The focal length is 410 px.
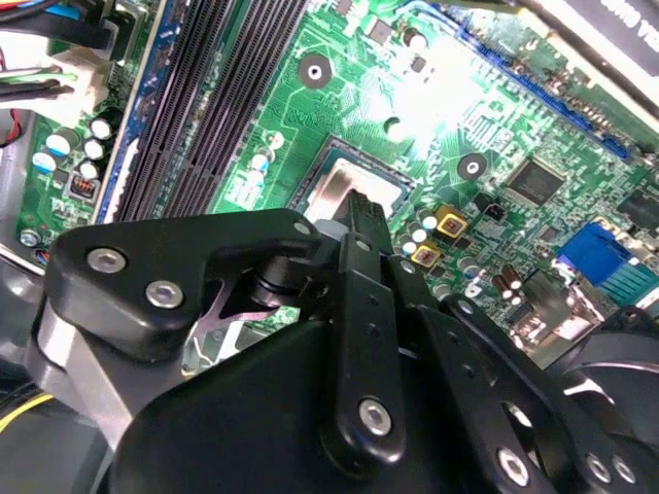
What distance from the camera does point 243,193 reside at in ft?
0.557

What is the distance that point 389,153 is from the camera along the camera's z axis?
164mm

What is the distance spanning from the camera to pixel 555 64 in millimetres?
90

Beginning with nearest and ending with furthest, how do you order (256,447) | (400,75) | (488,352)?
(256,447) < (488,352) < (400,75)

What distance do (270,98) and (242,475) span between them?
0.421 ft

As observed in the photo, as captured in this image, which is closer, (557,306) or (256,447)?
(256,447)

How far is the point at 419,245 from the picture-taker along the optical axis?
181 millimetres

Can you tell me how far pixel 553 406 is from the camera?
0.096 m

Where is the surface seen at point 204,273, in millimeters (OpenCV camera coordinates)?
(-25, 6, 81)

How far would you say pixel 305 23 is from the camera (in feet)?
0.447

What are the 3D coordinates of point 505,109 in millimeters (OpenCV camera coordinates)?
(68, -52, 156)

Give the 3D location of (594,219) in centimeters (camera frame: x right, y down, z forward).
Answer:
(12.2, -1.1, 18.5)

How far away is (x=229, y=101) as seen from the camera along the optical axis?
0.147 metres

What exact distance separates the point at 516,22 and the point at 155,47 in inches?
3.56

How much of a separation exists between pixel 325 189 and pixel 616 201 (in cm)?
13.2

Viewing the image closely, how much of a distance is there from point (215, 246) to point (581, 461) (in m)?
0.089

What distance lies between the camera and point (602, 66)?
0.082m

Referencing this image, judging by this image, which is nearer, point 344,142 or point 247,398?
point 247,398

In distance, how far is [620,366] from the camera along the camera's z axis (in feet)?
0.489

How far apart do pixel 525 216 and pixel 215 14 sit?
150mm

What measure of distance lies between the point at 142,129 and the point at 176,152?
0.058 feet

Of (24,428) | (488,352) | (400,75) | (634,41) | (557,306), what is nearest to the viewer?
(634,41)

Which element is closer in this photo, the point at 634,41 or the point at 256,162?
the point at 634,41
